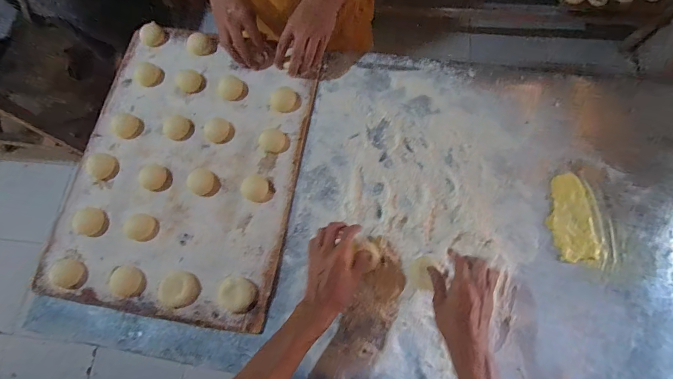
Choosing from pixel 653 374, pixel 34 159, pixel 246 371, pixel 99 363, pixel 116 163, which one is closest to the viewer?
pixel 246 371

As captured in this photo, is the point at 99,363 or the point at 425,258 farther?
the point at 99,363

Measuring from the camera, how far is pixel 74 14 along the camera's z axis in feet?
3.134

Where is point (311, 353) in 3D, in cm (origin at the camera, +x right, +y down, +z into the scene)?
(-4.0, 25.8, 50.3)

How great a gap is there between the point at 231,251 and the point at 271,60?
0.391 m

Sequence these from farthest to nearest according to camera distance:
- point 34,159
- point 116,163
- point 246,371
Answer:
point 34,159 → point 116,163 → point 246,371

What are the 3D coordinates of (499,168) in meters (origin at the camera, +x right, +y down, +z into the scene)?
(0.296, -0.038, 0.580)

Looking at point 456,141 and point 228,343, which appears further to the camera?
point 456,141

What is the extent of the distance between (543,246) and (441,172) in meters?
0.205

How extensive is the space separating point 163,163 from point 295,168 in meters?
0.245

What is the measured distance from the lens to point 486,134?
1.981 feet

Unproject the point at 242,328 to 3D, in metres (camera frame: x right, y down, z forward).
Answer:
(-0.153, 0.225, 0.516)

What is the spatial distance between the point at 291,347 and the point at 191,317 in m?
0.206

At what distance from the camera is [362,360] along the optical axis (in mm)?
494

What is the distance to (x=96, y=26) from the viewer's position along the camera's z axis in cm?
100.9

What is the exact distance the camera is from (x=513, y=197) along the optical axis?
0.562 meters

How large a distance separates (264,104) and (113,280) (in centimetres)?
40.7

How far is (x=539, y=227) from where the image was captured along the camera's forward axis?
0.544 m

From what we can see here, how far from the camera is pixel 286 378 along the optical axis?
0.408m

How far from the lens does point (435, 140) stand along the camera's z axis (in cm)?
60.4

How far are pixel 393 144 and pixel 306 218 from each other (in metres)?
0.214

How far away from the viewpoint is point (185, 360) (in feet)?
1.667

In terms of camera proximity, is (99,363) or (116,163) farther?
(99,363)
